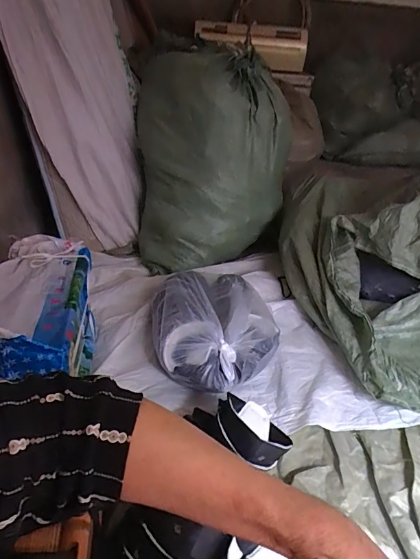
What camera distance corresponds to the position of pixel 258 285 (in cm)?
145.3

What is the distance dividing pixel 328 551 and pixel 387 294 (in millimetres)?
1254

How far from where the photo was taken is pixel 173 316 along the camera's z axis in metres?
1.10

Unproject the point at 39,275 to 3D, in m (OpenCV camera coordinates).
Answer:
(-0.407, -0.011, 0.916)

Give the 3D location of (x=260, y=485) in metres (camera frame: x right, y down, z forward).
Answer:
(0.032, 0.132, 0.246)

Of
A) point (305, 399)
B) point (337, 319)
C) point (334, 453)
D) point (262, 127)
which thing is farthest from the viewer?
point (262, 127)

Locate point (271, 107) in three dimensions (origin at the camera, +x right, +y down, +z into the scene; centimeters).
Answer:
(21.5, -60.1, 134.3)

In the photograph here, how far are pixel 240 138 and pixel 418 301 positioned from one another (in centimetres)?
82.6

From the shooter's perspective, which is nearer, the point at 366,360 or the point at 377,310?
the point at 366,360

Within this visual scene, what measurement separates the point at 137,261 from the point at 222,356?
69.7 cm

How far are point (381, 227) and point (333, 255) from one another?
0.18 metres

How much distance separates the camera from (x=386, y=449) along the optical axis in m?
0.94

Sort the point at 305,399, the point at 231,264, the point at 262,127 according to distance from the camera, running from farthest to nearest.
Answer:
the point at 231,264 → the point at 262,127 → the point at 305,399

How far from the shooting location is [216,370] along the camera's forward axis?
3.150 ft

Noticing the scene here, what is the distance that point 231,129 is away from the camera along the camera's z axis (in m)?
1.35

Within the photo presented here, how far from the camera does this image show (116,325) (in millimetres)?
1244

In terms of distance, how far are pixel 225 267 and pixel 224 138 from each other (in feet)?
1.61

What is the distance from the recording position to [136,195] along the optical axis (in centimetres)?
161.3

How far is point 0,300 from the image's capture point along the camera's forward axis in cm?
79.7

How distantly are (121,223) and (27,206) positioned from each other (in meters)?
0.40

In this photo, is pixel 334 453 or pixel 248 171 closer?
pixel 334 453

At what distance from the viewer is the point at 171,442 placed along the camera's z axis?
0.25m

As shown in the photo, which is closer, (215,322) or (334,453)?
(334,453)
